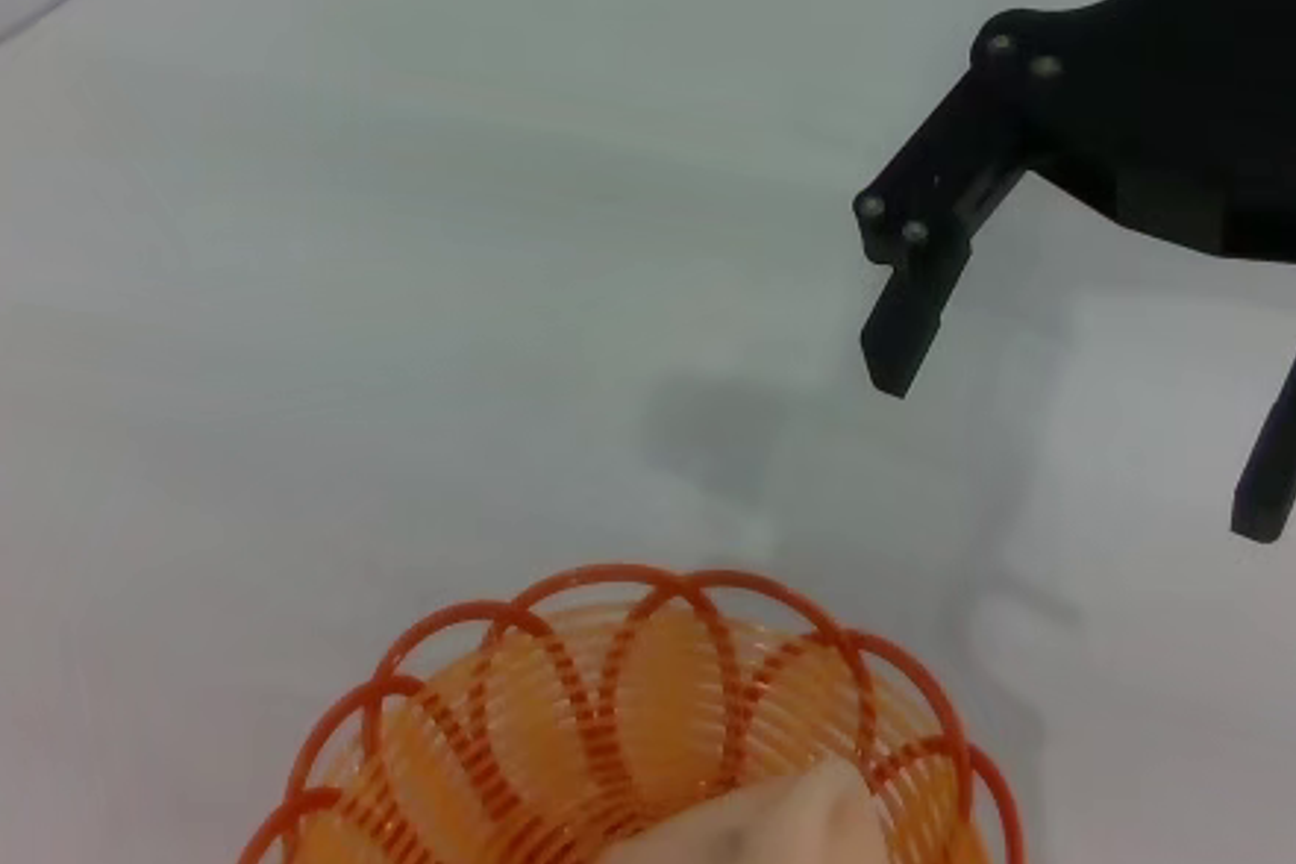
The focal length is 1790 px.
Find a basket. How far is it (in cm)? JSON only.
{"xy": [624, 695], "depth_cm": 36.6}
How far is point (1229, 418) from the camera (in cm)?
54.2
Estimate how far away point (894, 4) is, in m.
0.808
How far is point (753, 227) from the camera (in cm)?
61.3
